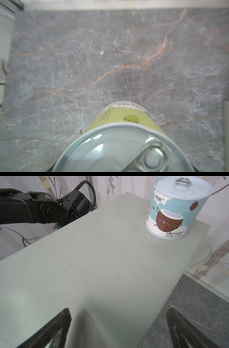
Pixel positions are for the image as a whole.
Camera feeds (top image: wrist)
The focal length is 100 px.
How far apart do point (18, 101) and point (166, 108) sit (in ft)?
1.061

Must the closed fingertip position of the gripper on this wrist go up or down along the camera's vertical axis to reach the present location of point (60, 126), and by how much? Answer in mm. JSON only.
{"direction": "down", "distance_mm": 31}

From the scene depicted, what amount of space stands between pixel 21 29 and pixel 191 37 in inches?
15.35

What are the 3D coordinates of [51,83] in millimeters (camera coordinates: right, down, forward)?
(-139, -6, 228)

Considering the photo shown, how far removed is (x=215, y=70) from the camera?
0.546ft

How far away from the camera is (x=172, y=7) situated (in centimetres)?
19.2

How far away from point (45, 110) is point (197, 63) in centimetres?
33.1

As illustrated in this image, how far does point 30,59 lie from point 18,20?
10.1 centimetres

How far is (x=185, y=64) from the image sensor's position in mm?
178

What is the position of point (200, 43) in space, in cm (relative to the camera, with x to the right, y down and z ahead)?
(17.3, -7.9, 17.5)

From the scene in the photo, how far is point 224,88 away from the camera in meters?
0.161

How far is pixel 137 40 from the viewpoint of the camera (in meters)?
0.199

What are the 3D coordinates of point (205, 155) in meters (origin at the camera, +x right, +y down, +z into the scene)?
(0.166, 0.119, 0.160)

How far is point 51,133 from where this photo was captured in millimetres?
219

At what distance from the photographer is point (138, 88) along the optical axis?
0.627ft

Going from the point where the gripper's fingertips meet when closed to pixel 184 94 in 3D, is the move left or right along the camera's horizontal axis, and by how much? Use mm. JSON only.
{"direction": "right", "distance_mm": 127}

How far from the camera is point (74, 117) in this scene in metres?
0.212

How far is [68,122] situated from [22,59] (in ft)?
0.588

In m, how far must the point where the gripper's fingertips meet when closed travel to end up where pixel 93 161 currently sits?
0.043

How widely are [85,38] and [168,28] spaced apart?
0.181 meters

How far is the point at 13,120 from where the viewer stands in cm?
23.8

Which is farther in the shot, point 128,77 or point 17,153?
point 17,153

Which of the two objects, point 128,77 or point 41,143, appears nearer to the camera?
point 128,77

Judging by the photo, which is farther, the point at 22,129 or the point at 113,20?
the point at 22,129

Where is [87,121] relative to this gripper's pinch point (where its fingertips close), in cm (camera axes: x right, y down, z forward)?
(-6.3, 1.9, 11.1)
